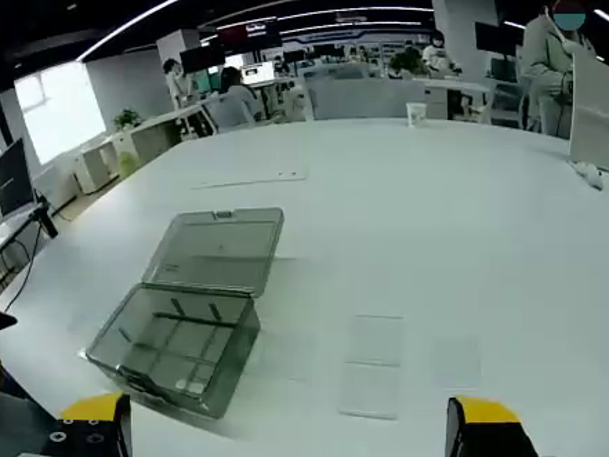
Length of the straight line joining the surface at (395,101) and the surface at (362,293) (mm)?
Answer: 1042 mm
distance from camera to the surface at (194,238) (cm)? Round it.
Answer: 36 cm
